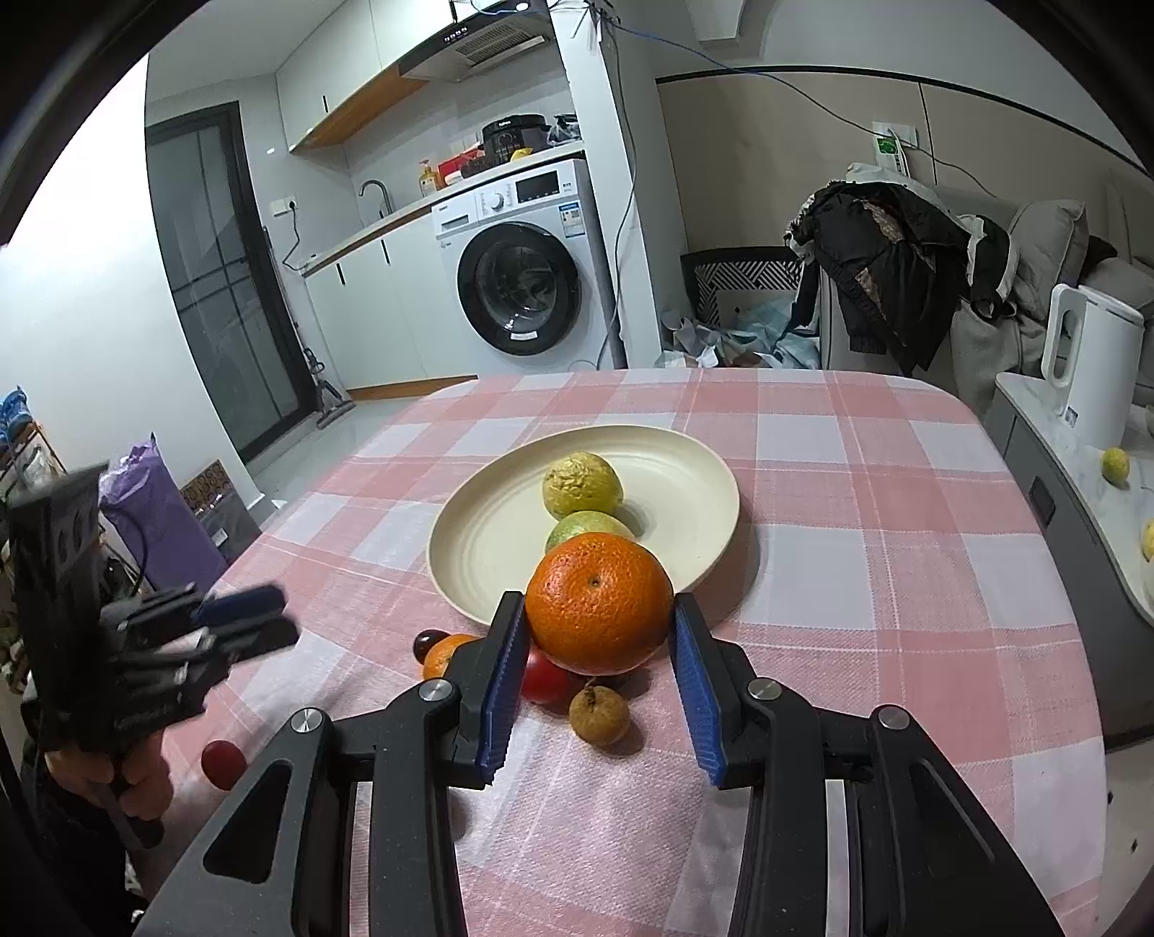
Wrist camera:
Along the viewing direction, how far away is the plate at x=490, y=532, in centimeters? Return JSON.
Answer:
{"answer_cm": 30.2}
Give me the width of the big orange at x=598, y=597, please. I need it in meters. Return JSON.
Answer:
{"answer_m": 0.036}
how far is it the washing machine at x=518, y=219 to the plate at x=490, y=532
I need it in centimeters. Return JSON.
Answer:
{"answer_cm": 135.7}
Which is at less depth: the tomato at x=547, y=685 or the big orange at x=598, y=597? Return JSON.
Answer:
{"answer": "big orange"}
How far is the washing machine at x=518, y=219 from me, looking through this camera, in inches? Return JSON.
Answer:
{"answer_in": 49.0}
